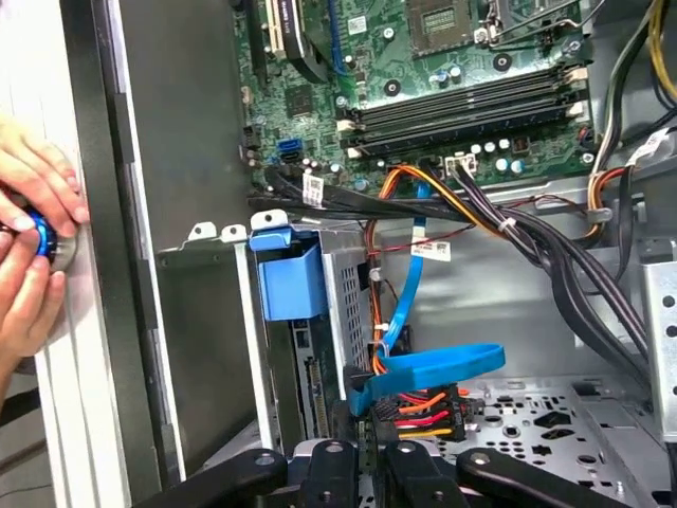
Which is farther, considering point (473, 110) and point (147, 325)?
point (473, 110)

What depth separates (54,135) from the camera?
42.9 cm

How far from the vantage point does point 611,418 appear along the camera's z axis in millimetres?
240

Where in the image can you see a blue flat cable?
[439,365]

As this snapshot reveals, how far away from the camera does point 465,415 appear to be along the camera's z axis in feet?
0.887

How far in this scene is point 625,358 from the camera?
17.3 centimetres

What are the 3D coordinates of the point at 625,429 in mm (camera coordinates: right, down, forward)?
(158, 93, 226)

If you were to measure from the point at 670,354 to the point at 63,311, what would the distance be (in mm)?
496

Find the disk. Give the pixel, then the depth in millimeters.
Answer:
[314, 373], 188 millimeters

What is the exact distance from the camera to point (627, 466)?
0.608 feet

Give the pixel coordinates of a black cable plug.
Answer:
(457,414)

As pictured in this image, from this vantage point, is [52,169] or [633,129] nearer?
[633,129]

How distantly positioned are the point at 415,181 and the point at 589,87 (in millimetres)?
130

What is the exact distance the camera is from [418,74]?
300mm

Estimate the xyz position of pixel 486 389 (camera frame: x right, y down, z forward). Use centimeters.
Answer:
(11.3, 9.9, 31.4)

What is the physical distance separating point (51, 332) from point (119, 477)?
0.168 metres

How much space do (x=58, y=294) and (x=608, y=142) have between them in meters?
0.484

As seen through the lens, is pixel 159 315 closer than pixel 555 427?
Yes

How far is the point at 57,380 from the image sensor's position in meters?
0.444

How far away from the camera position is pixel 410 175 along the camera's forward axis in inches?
10.92
